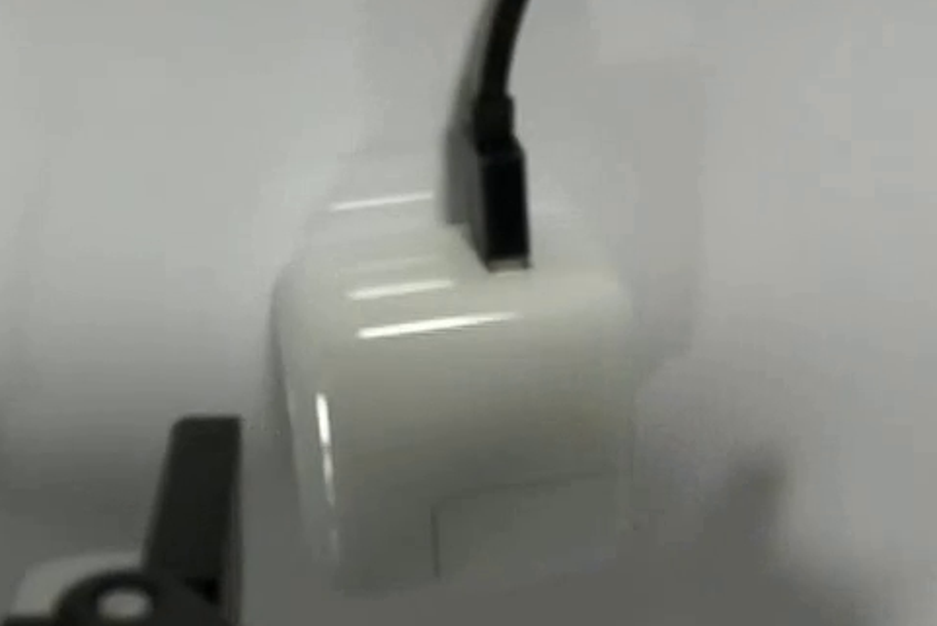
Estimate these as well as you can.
Set the gripper width for the white plug block: how wide is it? In metres, please.
Answer: 0.045m
